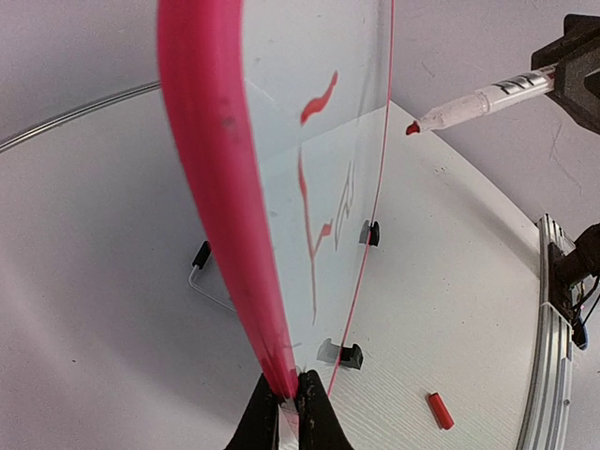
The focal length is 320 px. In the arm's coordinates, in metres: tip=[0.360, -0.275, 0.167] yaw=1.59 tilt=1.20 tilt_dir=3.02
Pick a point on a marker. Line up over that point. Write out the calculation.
Marker: pixel (490, 98)
Going straight down, the gripper lands at: (225, 421)
Error right in the image ~ 0.046 m
Error up in the image ~ 0.069 m
Image right, in the arm's axes = (cos(yaw), sin(yaw)) = (cos(1.59), sin(1.59)) = (-0.019, 1.000)
Image up, in the arm's axes = (-sin(yaw), cos(yaw)) = (-1.000, -0.019)
Move = error right * image right + error up * image up = 0.046 * (-0.019, 1.000) + 0.069 * (-1.000, -0.019) = (-0.070, 0.045) m
New position = tip + move = (0.360, -0.275) + (-0.070, 0.045) = (0.290, -0.230) m
Distance to move = sqrt((-0.070)**2 + 0.045**2) = 0.083 m
Lined up before moving (within 0.02 m)? 0.083 >= 0.02, so no
